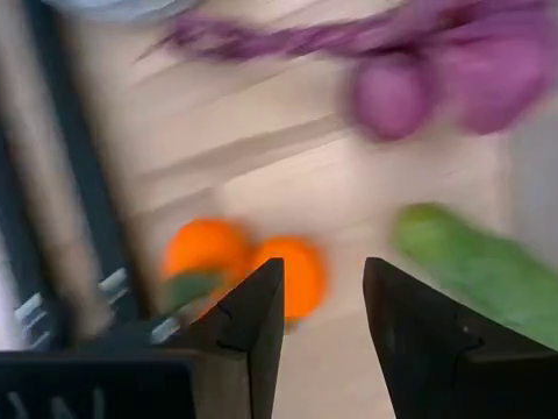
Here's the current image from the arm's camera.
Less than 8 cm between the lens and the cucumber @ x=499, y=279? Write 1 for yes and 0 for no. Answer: 0
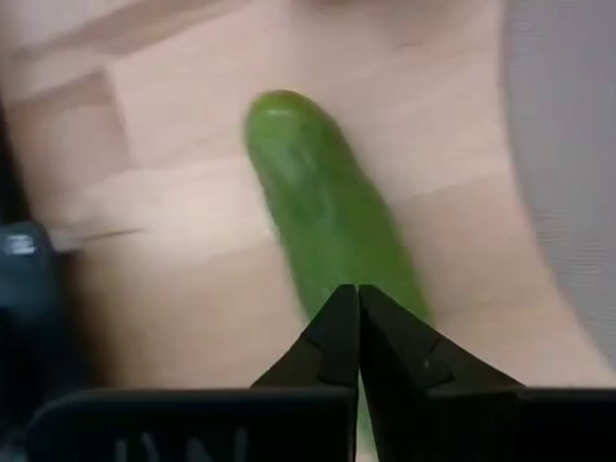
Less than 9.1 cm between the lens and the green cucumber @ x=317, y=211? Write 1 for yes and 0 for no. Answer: 0
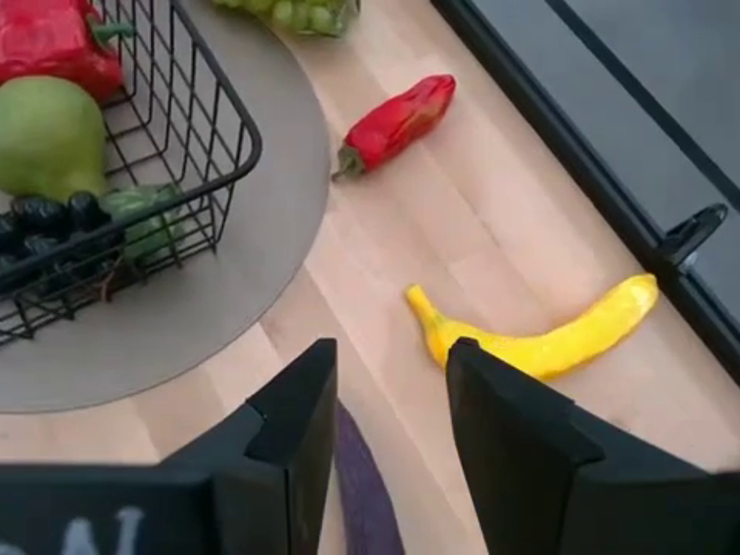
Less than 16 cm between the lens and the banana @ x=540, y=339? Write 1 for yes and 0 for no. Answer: 0
